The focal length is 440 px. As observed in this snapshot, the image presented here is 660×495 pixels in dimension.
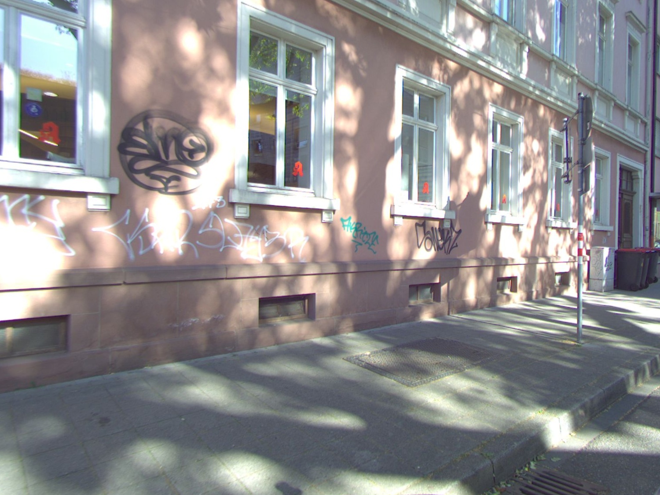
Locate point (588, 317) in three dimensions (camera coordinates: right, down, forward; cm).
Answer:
(427, 111, 705)

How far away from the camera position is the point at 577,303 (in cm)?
831

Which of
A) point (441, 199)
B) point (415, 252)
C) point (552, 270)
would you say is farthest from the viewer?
point (552, 270)

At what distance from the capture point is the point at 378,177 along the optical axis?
237 inches

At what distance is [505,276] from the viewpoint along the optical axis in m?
8.36

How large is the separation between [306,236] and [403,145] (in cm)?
296

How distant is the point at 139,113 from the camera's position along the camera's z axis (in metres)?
4.06

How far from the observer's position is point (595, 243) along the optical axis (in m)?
11.0

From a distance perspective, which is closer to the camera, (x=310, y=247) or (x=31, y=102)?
(x=31, y=102)

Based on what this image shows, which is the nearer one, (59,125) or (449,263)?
(59,125)

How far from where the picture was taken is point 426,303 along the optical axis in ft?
21.7

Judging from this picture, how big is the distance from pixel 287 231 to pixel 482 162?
4289 millimetres

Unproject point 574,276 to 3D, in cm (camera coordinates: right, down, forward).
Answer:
(581, 65, 1012)

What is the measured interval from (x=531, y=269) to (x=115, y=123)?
7.83 meters

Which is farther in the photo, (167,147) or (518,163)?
(518,163)

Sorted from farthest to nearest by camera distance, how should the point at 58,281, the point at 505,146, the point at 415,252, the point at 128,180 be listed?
the point at 505,146 → the point at 415,252 → the point at 128,180 → the point at 58,281

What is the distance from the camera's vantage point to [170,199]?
4.29 metres

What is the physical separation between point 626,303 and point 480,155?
14.2 ft

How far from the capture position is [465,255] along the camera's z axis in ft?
23.9

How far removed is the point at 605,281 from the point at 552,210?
2677 mm

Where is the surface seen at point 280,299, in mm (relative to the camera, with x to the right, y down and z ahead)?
(-579, 594, 5219)

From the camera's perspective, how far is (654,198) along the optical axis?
555 inches

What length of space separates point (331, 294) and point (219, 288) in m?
1.49
